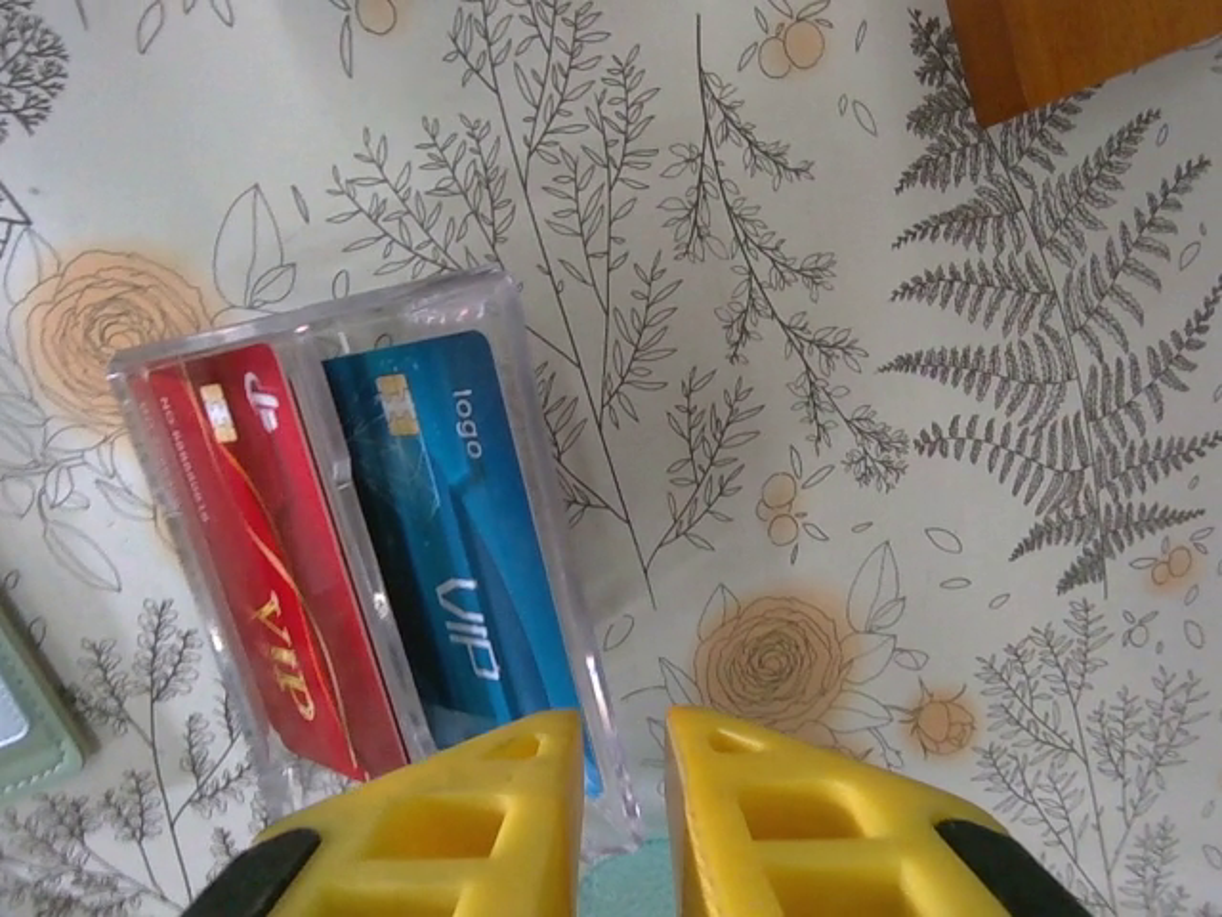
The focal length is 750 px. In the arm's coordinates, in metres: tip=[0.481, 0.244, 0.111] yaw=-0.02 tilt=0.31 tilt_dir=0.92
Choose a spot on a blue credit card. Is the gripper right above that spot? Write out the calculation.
Blue credit card: pixel (440, 482)
Going straight down, the gripper lands at: (586, 637)
Gap right in the image ≈ -0.023 m
Gap up in the image ≈ 0.025 m
Image right, in the arm's axes = (cos(yaw), sin(yaw)) = (cos(-0.02), sin(-0.02)) = (1.000, -0.020)
Image up, in the arm's axes = (-sin(yaw), cos(yaw)) = (0.020, 1.000)
Move = gap right · image right + gap up · image up = -0.023 · (1.000, -0.020) + 0.025 · (0.020, 1.000) = (-0.022, 0.025) m
Target = tip + move = (0.481, 0.244) + (-0.022, 0.025) = (0.459, 0.269) m
Length of the move = √((-0.022)² + 0.025²) = 0.033 m
Lined up (within 0.02 m)? 0.033 ≥ 0.02, so no
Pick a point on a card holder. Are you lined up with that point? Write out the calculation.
Card holder: pixel (41, 734)
Going straight down, the gripper lands at: (586, 637)
Gap right in the image ≈ -0.116 m
Gap up in the image ≈ -0.038 m
Image right, in the arm's axes = (cos(yaw), sin(yaw)) = (cos(-0.02), sin(-0.02)) = (1.000, -0.020)
Image up, in the arm's axes = (-sin(yaw), cos(yaw)) = (0.020, 1.000)
Move = gap right · image right + gap up · image up = -0.116 · (1.000, -0.020) + (-0.038) · (0.020, 1.000) = (-0.117, -0.036) m
Target = tip + move = (0.481, 0.244) + (-0.117, -0.036) = (0.364, 0.208) m
Length of the move = √((-0.117)² + (-0.036)²) = 0.122 m
Lined up (within 0.02 m)? 0.122 ≥ 0.02, so no
